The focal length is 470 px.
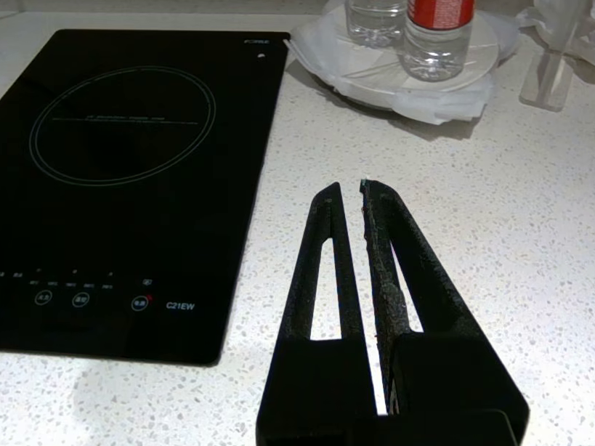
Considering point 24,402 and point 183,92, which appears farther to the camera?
point 183,92

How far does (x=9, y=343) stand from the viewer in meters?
0.343

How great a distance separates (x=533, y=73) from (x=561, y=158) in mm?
126

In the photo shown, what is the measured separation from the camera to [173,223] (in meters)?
0.399

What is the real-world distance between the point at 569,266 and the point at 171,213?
324 millimetres

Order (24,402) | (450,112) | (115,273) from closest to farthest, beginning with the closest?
(24,402) < (115,273) < (450,112)

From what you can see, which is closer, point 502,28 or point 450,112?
point 450,112

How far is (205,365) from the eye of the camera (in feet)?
1.066

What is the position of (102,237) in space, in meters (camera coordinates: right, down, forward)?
(-0.159, 0.012, 0.394)

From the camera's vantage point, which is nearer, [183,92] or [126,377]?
[126,377]

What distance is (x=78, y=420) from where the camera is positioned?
1.018ft

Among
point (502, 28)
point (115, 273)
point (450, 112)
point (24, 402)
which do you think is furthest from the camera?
point (502, 28)

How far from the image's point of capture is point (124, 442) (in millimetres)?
300

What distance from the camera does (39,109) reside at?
505 mm

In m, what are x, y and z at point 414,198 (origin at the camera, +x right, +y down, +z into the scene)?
(0.102, -0.021, 0.403)

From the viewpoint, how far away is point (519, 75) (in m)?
0.499

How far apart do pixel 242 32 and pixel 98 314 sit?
0.384 metres

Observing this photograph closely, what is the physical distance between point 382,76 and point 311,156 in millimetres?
114

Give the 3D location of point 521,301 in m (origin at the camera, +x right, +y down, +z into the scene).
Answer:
(0.165, 0.057, 0.339)

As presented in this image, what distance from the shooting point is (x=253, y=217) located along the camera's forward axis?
0.401m

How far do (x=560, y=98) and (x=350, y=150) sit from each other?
229 mm

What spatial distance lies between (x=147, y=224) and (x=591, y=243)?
0.363 m

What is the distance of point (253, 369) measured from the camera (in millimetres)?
321
